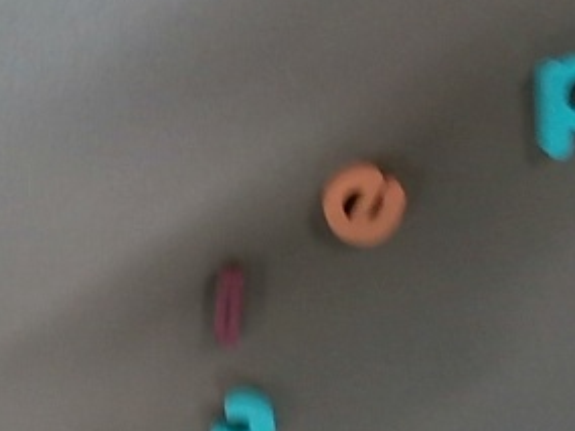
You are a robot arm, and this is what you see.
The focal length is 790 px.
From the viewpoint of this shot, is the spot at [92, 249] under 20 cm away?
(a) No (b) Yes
a

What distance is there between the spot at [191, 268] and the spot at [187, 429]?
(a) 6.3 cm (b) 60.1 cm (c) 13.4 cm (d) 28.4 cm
a

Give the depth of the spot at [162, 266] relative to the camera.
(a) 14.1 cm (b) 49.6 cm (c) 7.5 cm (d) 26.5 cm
d

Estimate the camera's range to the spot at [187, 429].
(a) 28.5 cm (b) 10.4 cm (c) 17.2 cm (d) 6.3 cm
a

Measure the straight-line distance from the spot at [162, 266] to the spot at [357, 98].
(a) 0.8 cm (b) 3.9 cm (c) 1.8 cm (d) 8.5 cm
d

